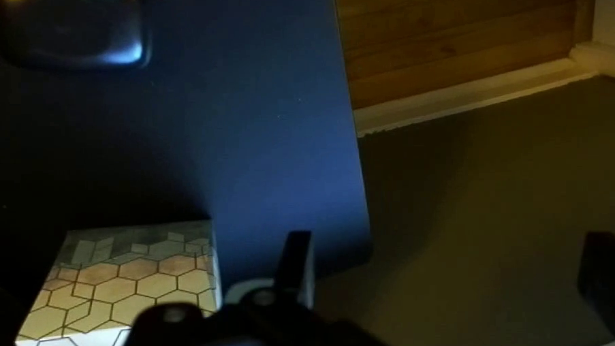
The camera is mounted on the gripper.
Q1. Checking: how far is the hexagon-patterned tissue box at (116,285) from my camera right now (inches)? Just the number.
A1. 13.0

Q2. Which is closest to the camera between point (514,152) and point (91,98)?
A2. point (91,98)

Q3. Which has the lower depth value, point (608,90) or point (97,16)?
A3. point (97,16)

